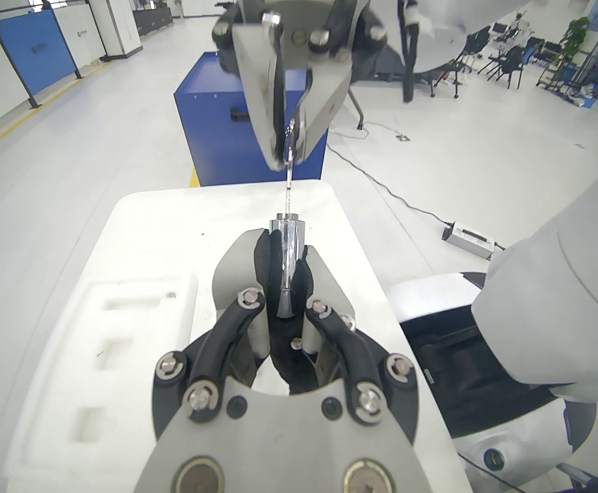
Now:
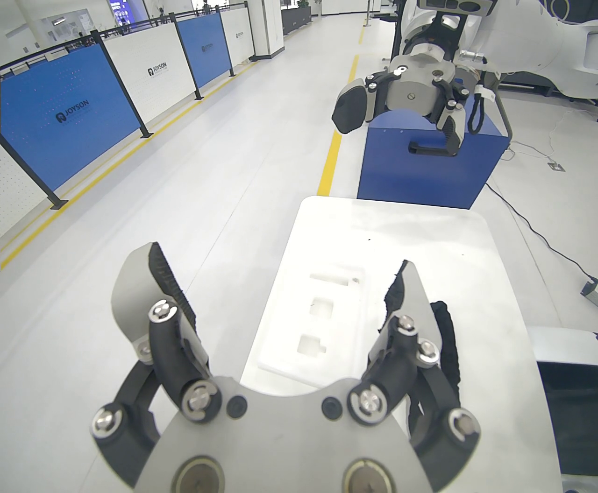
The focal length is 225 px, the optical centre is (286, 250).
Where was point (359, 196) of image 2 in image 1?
[200, 184]
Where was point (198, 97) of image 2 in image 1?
[34, 105]
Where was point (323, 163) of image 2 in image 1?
[191, 161]
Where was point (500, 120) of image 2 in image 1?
[351, 105]
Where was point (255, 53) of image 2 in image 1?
[106, 53]
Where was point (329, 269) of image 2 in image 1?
[134, 288]
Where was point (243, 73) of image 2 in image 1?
[93, 75]
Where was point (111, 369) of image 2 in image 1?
out of view
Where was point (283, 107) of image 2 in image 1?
[141, 106]
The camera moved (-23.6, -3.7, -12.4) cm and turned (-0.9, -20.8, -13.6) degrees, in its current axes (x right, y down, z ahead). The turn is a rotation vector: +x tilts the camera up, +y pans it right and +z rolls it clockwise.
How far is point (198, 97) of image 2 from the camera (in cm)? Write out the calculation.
Same point in image 1: (34, 105)
Lens distortion: too large to triangulate
Depth ≈ 366.4 cm
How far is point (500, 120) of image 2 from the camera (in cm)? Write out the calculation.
Same point in image 1: (351, 105)
Lens distortion: too large to triangulate
Depth ≈ 230.2 cm
